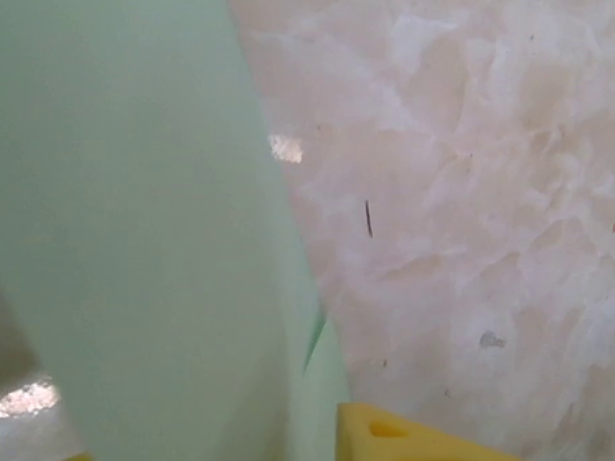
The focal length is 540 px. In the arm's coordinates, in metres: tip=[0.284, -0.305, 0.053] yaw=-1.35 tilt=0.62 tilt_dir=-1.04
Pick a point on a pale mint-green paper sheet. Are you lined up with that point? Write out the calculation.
Pale mint-green paper sheet: pixel (67, 125)
Spot straight below the gripper: (208, 344)
Gap right in the image ≈ -0.025 m
Gap up in the image ≈ 0.050 m
Image right, in the arm's axes = (cos(yaw), sin(yaw)) = (cos(-1.35), sin(-1.35)) = (0.219, -0.976)
Image up, in the arm's axes = (-sin(yaw), cos(yaw)) = (0.976, 0.219)
Move = gap right × image right + gap up × image up = -0.025 × (0.219, -0.976) + 0.050 × (0.976, 0.219) = (0.043, 0.035) m
New position = tip + move = (0.284, -0.305) + (0.043, 0.035) = (0.327, -0.270) m
Length of the move = √(0.043² + 0.035²) = 0.055 m
Lined up (within 0.02 m)? 0.055 ≥ 0.02, so no
